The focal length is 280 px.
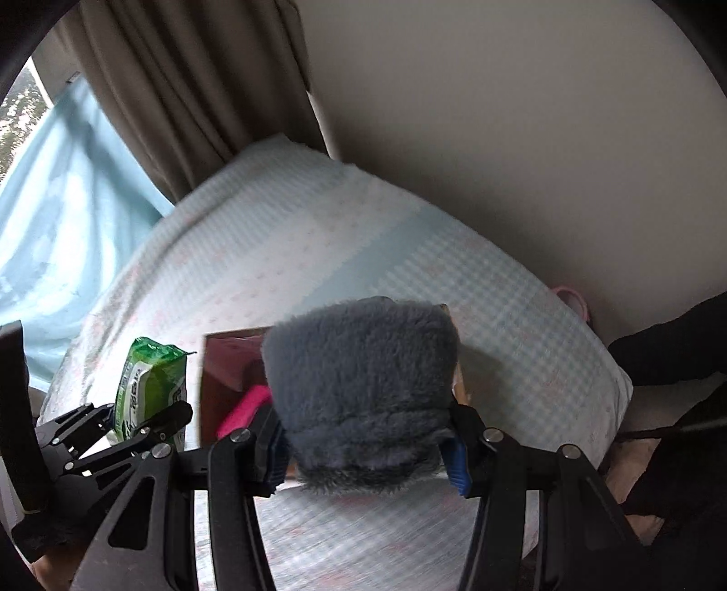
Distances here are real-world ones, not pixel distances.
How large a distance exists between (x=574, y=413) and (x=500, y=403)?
125 millimetres

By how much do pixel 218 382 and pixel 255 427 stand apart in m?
0.305

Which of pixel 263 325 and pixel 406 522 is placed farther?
pixel 263 325

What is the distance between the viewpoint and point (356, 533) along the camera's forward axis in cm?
28.6

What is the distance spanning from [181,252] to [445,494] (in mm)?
712

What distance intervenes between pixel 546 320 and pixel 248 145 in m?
0.926

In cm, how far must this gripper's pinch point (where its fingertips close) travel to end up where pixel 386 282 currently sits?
31.8

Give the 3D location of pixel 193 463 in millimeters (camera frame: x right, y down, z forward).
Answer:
(-55, 49, 68)

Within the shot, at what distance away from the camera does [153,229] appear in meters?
0.565

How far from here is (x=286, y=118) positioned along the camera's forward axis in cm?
72.5

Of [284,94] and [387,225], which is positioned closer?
[387,225]

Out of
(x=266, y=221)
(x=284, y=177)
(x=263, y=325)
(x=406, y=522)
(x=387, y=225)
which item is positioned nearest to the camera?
(x=406, y=522)

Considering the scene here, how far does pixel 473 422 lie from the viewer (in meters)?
0.087

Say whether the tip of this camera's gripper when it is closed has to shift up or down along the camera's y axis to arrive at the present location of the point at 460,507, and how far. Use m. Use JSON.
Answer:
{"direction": "down", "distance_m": 0.215}

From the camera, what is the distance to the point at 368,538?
0.280 meters

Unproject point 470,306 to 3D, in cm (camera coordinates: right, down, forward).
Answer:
(16.0, -0.6, 39.5)

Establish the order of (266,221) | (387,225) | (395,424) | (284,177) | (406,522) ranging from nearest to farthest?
(395,424), (406,522), (387,225), (266,221), (284,177)

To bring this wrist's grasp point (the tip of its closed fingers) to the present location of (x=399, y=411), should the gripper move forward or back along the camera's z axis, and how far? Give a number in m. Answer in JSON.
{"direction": "back", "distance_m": 0.039}

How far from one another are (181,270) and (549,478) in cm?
69.4

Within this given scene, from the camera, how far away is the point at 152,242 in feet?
1.803

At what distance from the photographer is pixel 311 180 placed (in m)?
0.577

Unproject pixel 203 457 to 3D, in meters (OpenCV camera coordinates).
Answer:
(-0.052, 0.048, 0.071)

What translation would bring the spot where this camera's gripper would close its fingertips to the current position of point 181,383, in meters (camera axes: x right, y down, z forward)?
(-0.134, 0.016, 0.038)

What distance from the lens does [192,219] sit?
0.575 m

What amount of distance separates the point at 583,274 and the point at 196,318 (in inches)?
30.24

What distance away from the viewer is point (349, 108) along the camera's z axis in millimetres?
611

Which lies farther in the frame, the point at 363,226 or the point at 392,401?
the point at 363,226
